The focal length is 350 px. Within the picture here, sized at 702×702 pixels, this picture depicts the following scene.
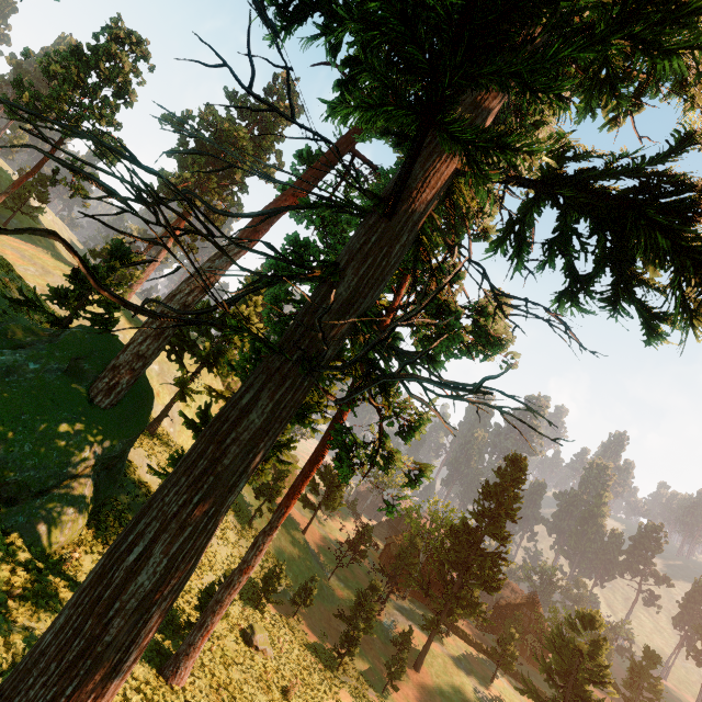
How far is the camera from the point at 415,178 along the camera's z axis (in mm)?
8758

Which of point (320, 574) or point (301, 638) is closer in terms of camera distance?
point (301, 638)

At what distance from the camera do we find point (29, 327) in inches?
734

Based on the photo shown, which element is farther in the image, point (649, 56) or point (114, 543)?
point (114, 543)

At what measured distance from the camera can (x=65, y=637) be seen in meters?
6.02

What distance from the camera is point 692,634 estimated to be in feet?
257

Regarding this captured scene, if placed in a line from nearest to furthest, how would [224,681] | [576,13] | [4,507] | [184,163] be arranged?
[576,13], [4,507], [224,681], [184,163]

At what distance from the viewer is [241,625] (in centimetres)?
2109

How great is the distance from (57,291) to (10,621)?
1503 cm

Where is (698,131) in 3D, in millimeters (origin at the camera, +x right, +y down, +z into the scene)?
(6371, -4036, 6441)

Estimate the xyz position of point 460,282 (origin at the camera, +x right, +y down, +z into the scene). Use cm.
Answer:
(391, -246, 1257)

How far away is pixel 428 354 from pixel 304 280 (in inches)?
287

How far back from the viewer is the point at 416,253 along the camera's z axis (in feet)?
35.4

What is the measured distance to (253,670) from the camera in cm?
1806

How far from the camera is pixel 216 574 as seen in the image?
2298 centimetres

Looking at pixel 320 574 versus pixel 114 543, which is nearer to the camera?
pixel 114 543

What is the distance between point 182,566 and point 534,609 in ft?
223

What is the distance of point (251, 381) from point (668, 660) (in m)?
124

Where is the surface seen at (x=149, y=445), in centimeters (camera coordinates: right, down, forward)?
(-1556, 734, 2714)

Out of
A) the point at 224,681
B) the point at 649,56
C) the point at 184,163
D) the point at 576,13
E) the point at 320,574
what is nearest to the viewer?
the point at 649,56

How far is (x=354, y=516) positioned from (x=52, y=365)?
66727 millimetres

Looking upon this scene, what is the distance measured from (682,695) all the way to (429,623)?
88.2 meters

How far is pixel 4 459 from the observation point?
525 inches
